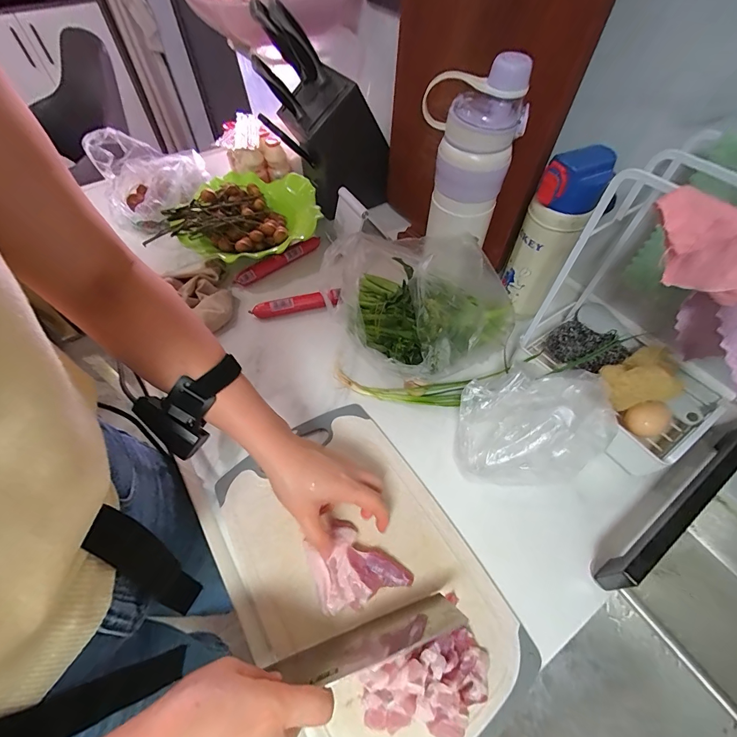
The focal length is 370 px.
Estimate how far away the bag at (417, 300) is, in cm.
51.0
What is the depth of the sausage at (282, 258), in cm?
63.7
